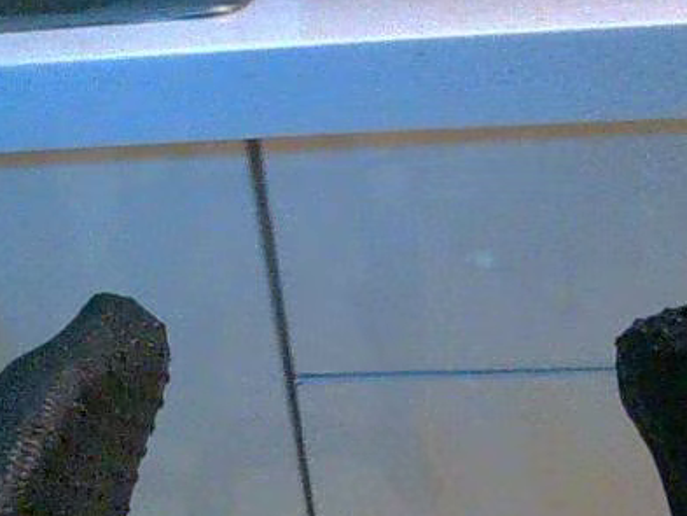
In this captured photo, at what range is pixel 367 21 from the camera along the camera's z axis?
28.5 cm

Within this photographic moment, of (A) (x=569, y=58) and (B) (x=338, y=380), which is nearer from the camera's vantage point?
(A) (x=569, y=58)

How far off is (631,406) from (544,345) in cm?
24.7

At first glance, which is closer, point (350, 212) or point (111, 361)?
point (111, 361)

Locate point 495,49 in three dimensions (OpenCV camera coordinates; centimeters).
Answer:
(5.5, -7.6, 25.8)

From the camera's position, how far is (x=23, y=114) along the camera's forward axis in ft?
0.921

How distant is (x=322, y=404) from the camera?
1.210ft

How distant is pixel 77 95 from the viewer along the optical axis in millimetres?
276

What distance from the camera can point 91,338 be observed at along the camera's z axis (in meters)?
0.085

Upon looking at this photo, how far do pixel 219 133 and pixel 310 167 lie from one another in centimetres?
3.9

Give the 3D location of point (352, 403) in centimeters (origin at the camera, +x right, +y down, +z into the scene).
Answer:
(0.4, 7.6, 36.7)

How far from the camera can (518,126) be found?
0.277 metres

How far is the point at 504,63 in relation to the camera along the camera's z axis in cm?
26.0

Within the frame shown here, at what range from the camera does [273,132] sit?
280 millimetres

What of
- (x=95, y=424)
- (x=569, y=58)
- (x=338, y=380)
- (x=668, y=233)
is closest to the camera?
(x=95, y=424)

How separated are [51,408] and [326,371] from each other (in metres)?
0.291

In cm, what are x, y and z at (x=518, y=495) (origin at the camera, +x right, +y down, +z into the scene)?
(9.9, 13.5, 39.5)

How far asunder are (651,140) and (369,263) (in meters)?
0.128

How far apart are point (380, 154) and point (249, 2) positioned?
115 millimetres

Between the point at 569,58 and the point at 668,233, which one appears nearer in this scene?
the point at 569,58

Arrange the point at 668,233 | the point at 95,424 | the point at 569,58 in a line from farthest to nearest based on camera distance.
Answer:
the point at 668,233 → the point at 569,58 → the point at 95,424

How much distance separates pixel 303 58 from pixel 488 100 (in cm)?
7.1

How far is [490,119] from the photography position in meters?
0.271
